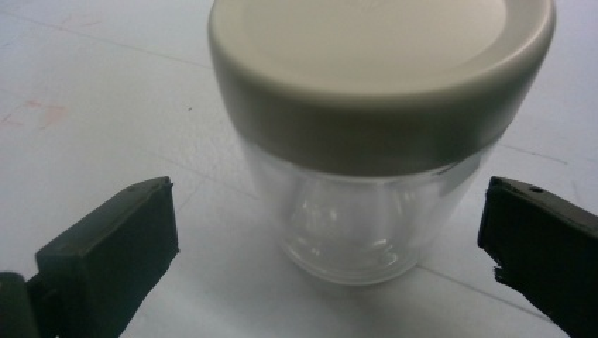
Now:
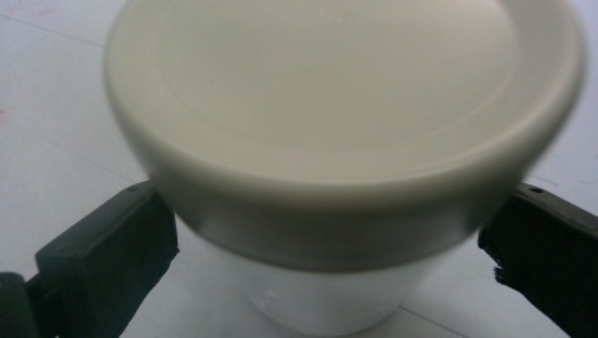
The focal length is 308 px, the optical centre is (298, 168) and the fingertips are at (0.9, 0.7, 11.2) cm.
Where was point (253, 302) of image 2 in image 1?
[284, 250]
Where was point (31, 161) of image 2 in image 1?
[90, 148]
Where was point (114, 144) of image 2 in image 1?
[160, 132]
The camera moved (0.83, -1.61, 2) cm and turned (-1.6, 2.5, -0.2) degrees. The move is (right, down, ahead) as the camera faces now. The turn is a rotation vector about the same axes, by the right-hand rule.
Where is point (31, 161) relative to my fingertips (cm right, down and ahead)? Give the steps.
In image 1: (90, 148)
Lens distortion: small
Without the rotation = (90, 148) rotated by (1.6, -2.5, 0.2) degrees = (69, 138)
Disparity in x = 69 - 31 = 38 px
Pixels from centre = 69 - 298 = -229 px
Depth = (focal length · move right - pixels from centre · move ahead) / disparity = (308 · 0.83 - (-229) · 2) / 38 = (255.64 - (-458)) / 38 = 713.64 / 38 = 18.8 cm
Right of the camera ≈ -16.5 cm
Down from the camera ≈ -0.5 cm
Offset = (right, down, depth) - fingertips = (-16.5, -0.5, 18.8) - (0.9, 0.7, 11.2) = (-17.4, -1.2, 7.6) cm
Is that point where the fingertips would close? no
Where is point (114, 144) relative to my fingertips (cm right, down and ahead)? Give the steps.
In image 1: (160, 132)
Lens distortion: small
Without the rotation = (160, 132) rotated by (1.6, -2.5, 0.2) degrees = (143, 122)
Disparity in x = 143 - 114 = 29 px
Pixels from centre = 143 - 298 = -155 px
Depth = (focal length · move right - pixels from centre · move ahead) / disparity = (308 · 0.83 - (-155) · 2) / 29 = (255.64 - (-310)) / 29 = 565.64 / 29 = 19.5 cm
Right of the camera = (x - centre x) · depth / focal length = (114 - 298) · 19.5 / 308 = -11.6 cm
Down from the camera = (y - centre y) · depth / focal length = (144 - 168) · 19.5 / 308 = -1.5 cm
Offset = (right, down, depth) - fingertips = (-11.6, -1.5, 19.5) - (0.9, 0.7, 11.2) = (-12.5, -2.2, 8.3) cm
Is that point where the fingertips would close? no
